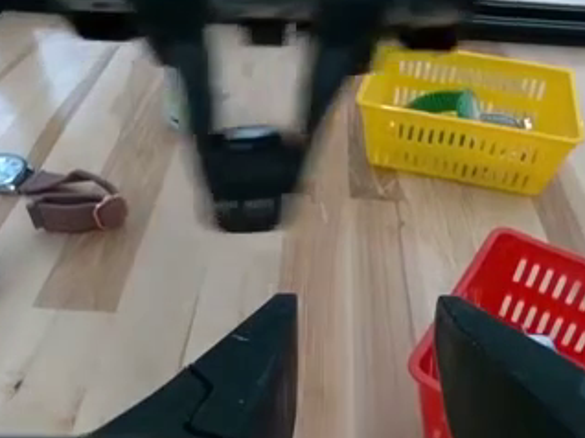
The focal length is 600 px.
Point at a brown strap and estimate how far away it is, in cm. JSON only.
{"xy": [67, 212], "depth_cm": 36.2}
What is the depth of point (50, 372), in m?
0.297
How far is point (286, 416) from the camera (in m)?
0.087
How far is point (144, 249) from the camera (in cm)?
36.7
